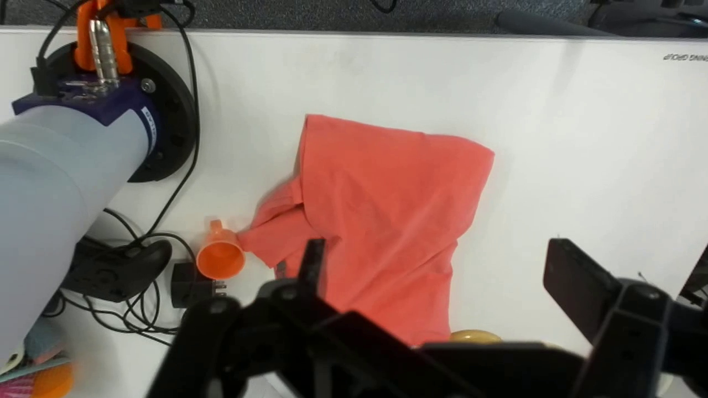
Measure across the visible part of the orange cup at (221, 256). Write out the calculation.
Real span ≈ 6.6 cm
Opposite edges: (213, 280), (231, 230)
Span in pixels = √((231 - 213)² + (280 - 230)²) = 53 px
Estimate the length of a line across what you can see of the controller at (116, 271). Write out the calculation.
Real span ≈ 7.3 cm
Opposite edges: (115, 302), (117, 246)
Span in pixels = √((117 - 115)² + (302 - 246)²) = 56 px
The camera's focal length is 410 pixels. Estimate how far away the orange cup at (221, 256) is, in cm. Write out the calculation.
Distance from the camera = focal length · real span / span in pixels = 410 · 6.6 / 53 = 51.1 cm
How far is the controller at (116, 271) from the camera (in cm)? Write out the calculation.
Distance from the camera = focal length · real span / span in pixels = 410 · 7.3 / 56 = 53.4 cm
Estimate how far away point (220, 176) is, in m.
0.501
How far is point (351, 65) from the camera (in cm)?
44.9
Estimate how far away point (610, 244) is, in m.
0.623
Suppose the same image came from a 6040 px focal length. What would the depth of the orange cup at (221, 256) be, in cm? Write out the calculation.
Distance from the camera = focal length · real span / span in pixels = 6040 · 6.6 / 53 = 752.2 cm
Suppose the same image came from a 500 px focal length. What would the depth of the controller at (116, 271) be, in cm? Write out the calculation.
Distance from the camera = focal length · real span / span in pixels = 500 · 7.3 / 56 = 65.2 cm
